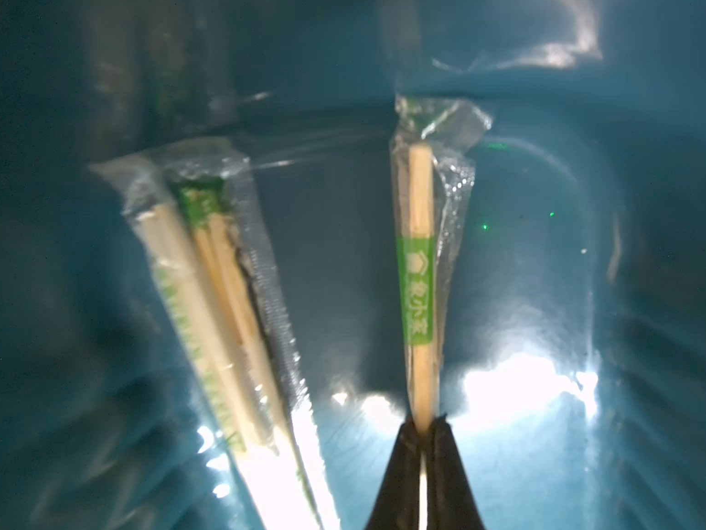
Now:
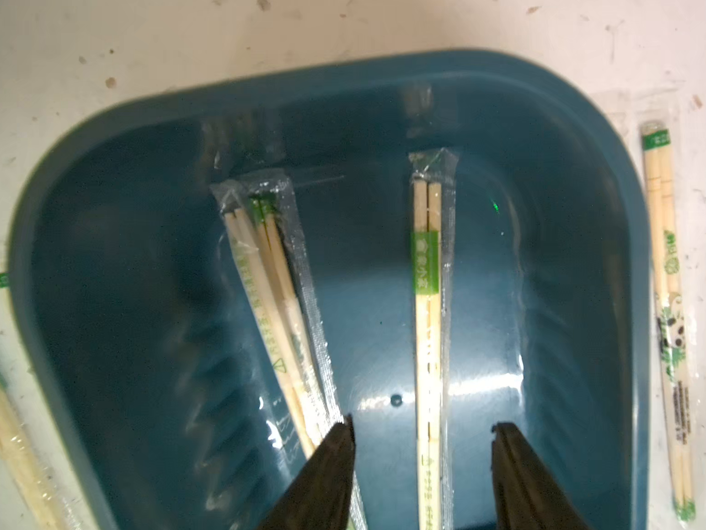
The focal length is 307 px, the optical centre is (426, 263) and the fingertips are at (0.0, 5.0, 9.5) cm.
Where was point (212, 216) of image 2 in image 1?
[115, 217]
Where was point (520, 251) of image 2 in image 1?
[616, 280]
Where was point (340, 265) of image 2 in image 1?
[331, 290]
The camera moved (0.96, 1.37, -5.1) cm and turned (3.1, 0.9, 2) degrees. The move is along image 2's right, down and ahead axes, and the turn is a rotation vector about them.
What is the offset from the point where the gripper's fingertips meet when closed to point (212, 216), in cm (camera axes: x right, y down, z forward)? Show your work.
Match in image 1: (115, 217)
Lens distortion: small
Corrected for the turn = (115, 217) rotated by (-3.1, -0.9, -2) degrees = (106, 244)
Disparity in x = 106 - 212 = -106 px
Pixels from centre = 106 - 426 = -320 px
Depth = (focal length * move right - pixels from centre * move ahead) / disparity = (307 * 0.96 - (-320) * (-5.1)) / (-106) = (294.72 - 1632) / (-106) = -1337.28 / (-106) = 12.6 cm
Right of the camera = (x - centre x) * depth / focal length = (212 - 426) * 12.6 / 307 = -8.8 cm
Down from the camera = (y - centre y) * depth / focal length = (216 - 263) * 12.6 / 307 = -1.9 cm
From the fingertips = (right, down, depth) - fingertips = (-8.8, -1.9, 12.6) - (0.0, 5.0, 9.5) = (-8.8, -6.9, 3.1) cm
If I closed now, would that point be between the fingertips? no
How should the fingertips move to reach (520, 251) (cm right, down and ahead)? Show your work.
Match in image 1: (616, 280)
Lens distortion: small
Corrected for the turn = (616, 280) rotated by (-3.1, -0.9, -2) degrees = (611, 290)
Disparity in x = 611 - 520 = 91 px
Pixels from centre = 611 - 426 = 185 px
Depth = (focal length * move right - pixels from centre * move ahead) / disparity = (307 * 0.96 - 185 * (-5.1)) / 91 = (294.72 - (-943.5)) / 91 = 1238.22 / 91 = 13.6 cm
Right of the camera = (x - centre x) * depth / focal length = (520 - 426) * 13.6 / 307 = 4.2 cm
Down from the camera = (y - centre y) * depth / focal length = (251 - 263) * 13.6 / 307 = -0.5 cm
From the fingertips = (right, down, depth) - fingertips = (4.2, -0.5, 13.6) - (0.0, 5.0, 9.5) = (4.2, -5.5, 4.1) cm
If I closed now, would that point be between the fingertips? no
